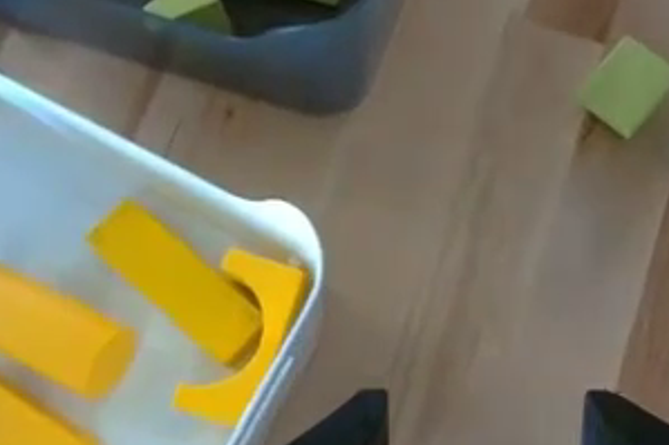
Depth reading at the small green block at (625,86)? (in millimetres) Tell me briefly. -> Maybe 300 millimetres.
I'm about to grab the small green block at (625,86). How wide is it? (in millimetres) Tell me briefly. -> It measures about 32 millimetres.
